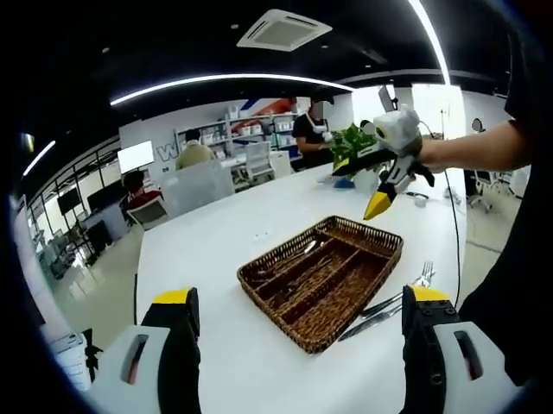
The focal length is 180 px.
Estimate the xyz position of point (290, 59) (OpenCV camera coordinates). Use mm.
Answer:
(-58, -3656, 3233)

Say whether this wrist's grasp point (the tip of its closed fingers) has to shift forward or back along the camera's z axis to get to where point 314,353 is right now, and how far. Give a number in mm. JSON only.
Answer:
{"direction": "forward", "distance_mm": 110}

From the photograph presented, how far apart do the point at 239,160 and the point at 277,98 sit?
3.727 meters

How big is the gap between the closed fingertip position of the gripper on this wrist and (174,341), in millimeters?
89

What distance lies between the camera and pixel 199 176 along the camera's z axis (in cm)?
105.7

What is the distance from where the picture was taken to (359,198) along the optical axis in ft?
2.617

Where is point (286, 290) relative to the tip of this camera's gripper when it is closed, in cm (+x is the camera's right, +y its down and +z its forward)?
(-1.2, 12.3, 25.6)

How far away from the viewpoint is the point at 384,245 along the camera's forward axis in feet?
1.473

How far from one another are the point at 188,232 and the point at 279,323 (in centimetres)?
63.5

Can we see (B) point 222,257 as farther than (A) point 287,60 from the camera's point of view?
No

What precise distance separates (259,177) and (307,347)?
2.897 m

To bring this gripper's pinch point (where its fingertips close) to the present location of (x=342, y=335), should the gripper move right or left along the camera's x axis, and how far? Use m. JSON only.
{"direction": "right", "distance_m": 0.090}

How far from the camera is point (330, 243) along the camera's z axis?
47.1 centimetres

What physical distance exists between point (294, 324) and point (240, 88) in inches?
227.01

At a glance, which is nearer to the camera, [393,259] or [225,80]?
[393,259]

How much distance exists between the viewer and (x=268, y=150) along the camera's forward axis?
2902 millimetres

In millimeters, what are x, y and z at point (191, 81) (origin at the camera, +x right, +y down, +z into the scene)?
(-2240, -2887, 2763)

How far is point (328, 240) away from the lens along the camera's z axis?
48.5 centimetres

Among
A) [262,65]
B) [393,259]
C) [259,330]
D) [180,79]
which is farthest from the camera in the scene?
[262,65]

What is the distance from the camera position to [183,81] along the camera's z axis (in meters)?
2.589

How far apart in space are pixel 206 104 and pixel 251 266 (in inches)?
217.89

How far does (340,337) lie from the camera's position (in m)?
0.256

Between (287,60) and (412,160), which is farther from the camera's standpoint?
(287,60)

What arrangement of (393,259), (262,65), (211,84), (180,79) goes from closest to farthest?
(393,259), (180,79), (262,65), (211,84)

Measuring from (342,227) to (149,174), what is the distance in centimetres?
312.1

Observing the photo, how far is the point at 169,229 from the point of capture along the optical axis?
30.62 inches

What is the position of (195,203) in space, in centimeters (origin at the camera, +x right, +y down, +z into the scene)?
(-62.0, -5.4, 104.5)
